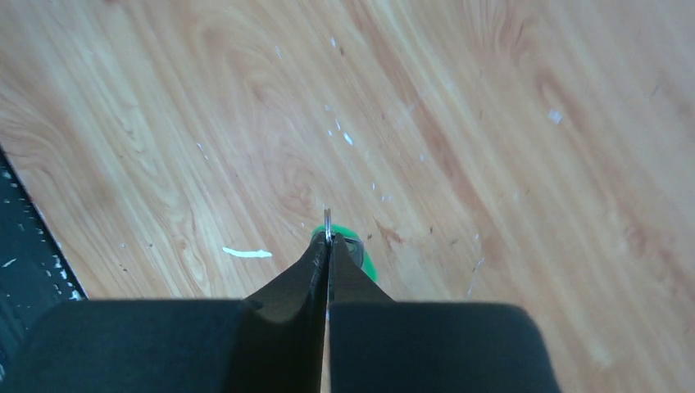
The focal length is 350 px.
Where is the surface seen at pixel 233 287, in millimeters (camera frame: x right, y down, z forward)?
(-77, 65, 245)

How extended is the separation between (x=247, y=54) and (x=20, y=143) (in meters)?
0.17

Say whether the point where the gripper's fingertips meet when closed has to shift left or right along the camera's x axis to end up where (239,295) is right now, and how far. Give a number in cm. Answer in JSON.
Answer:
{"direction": "left", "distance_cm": 6.7}

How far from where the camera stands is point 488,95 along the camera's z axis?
0.26 metres

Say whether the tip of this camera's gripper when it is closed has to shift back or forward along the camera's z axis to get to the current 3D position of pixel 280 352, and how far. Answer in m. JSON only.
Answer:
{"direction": "back", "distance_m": 0.101}

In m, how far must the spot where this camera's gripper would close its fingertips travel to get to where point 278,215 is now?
0.11

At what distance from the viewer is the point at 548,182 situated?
0.26 metres

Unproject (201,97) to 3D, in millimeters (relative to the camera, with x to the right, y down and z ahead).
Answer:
(-101, -68, 247)

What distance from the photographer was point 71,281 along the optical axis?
241 millimetres

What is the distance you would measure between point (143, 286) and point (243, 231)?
3.09 inches

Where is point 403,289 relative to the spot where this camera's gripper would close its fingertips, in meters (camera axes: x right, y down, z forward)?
(0.048, 0.048, 0.100)

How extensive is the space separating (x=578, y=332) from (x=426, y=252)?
12.6cm

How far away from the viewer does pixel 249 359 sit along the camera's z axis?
37mm

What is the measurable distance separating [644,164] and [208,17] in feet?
1.10

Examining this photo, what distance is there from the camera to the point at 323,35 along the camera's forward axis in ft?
0.83

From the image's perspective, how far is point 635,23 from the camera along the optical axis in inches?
10.30

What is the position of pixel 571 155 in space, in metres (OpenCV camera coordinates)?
(0.167, -0.029, 0.257)

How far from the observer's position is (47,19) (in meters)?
0.24

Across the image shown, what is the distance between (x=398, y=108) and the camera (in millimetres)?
253

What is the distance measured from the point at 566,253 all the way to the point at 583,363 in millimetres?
80

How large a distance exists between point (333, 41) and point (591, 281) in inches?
10.08

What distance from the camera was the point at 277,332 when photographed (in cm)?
4.4
